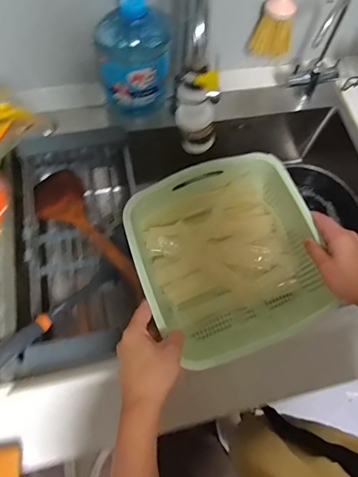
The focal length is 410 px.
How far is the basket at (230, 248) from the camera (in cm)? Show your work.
Edges: (196, 164), (264, 348)
Actual span ≈ 27.1 cm
Apparent span = √((264 - 196)² + (348 - 164)²) = 196 px
Depth = focal length × actual span / apparent span = 410 × 27.1 / 196 = 56.7 cm
